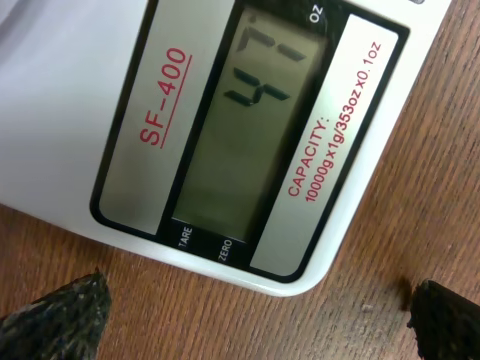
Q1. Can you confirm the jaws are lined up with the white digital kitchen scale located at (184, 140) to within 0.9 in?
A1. no

